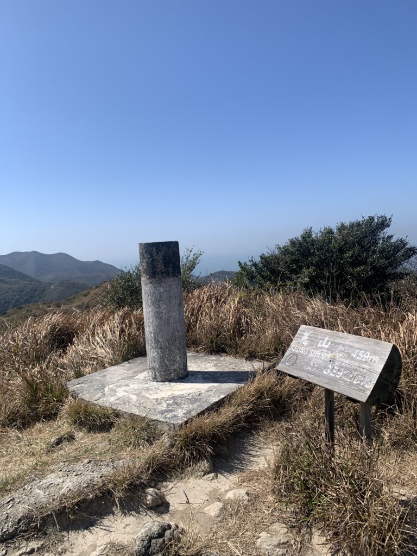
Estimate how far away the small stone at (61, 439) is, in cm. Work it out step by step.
Edge pixels: (47, 446), (74, 435)
True size ≈ 29.2 cm
Apparent size = √((74 − 47)² + (446 − 435)²) = 29 px
Focal length ≈ 390 px
Depth = focal length × true size ÷ apparent size = 390 × 29.2 ÷ 29 = 392.7 cm
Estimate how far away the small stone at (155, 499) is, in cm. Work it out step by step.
Edge pixels: (144, 500), (166, 500)
True size ≈ 16.6 cm
Apparent size = 166 − 144 = 22 px
Depth = focal length × true size ÷ apparent size = 390 × 16.6 ÷ 22 = 294.3 cm
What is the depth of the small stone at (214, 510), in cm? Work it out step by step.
Edge pixels: (203, 509), (222, 509)
True size ≈ 14.1 cm
Apparent size = 222 − 203 = 19 px
Depth = focal length × true size ÷ apparent size = 390 × 14.1 ÷ 19 = 289.4 cm
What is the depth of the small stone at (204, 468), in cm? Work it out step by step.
Edge pixels: (203, 460), (203, 476)
True size ≈ 14.1 cm
Apparent size = 476 − 460 = 16 px
Depth = focal length × true size ÷ apparent size = 390 × 14.1 ÷ 16 = 343.7 cm
